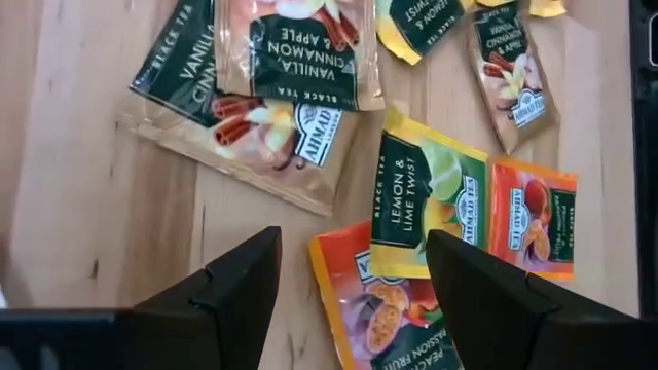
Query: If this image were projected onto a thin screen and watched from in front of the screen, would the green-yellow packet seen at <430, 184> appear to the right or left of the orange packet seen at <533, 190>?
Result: Left
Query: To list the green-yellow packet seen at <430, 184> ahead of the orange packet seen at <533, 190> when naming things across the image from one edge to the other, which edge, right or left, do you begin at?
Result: Left
